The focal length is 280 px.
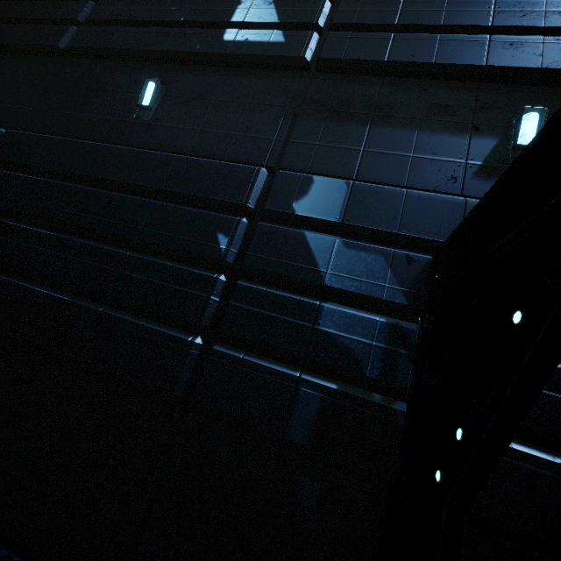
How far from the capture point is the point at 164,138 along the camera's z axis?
5.31m

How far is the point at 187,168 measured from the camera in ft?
15.4

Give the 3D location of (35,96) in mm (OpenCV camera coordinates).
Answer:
(-5592, -4192, 6402)

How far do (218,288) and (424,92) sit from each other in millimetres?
4682

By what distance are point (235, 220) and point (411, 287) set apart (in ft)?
8.58

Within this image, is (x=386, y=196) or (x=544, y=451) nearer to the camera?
(x=544, y=451)

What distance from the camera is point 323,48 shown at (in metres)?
5.10

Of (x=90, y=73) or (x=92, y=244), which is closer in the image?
(x=92, y=244)

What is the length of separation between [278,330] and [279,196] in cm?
200

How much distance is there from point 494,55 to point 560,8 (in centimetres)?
141

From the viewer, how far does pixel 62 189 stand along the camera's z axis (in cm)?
500

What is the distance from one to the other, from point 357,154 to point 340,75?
182 centimetres

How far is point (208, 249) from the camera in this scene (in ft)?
13.5

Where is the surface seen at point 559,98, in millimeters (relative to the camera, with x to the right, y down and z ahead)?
(4226, -2753, 4246)

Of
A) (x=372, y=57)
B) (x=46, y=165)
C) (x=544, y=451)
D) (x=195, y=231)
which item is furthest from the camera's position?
(x=46, y=165)

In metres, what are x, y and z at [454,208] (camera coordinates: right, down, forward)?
(2.31, -0.96, 3.73)

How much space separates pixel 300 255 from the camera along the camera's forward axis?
3.87 meters

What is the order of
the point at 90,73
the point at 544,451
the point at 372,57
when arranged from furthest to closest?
1. the point at 90,73
2. the point at 372,57
3. the point at 544,451

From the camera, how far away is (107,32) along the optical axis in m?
6.39

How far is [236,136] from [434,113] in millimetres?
3318

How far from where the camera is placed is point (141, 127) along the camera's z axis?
551 cm

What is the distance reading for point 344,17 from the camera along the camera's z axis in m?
5.29

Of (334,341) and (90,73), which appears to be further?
(90,73)
